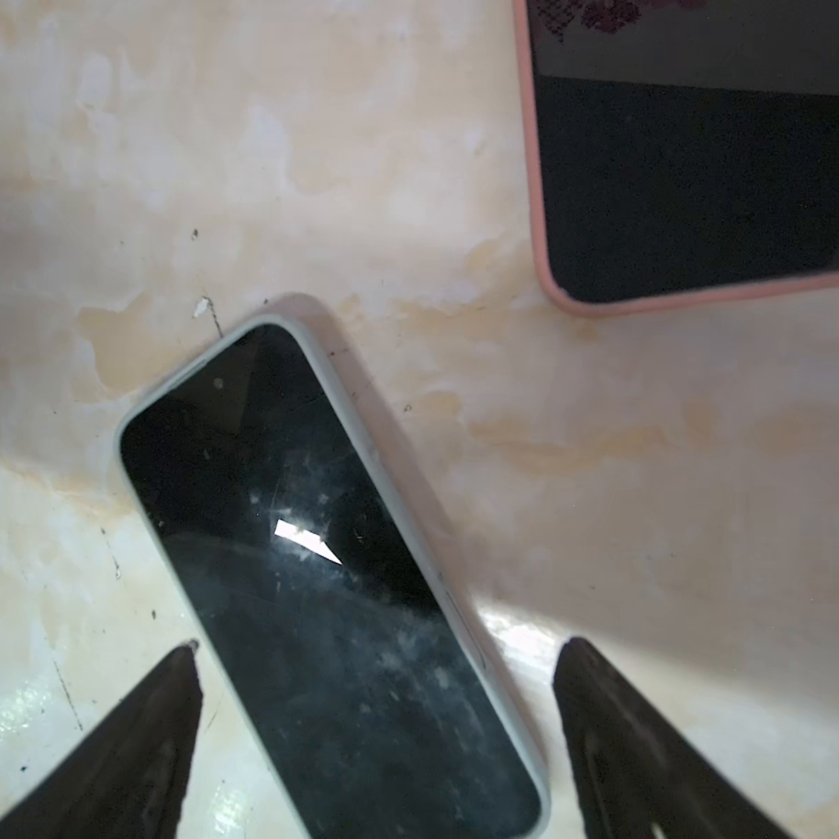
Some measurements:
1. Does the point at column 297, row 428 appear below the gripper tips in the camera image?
No.
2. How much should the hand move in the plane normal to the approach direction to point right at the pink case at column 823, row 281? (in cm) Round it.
Right 9 cm, up 6 cm.
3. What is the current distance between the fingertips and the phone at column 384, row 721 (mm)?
52 mm.
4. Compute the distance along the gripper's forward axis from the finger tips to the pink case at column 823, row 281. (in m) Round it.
0.04 m.
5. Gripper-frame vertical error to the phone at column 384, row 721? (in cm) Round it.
Down 5 cm.
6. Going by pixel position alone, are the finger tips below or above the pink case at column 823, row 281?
Below.
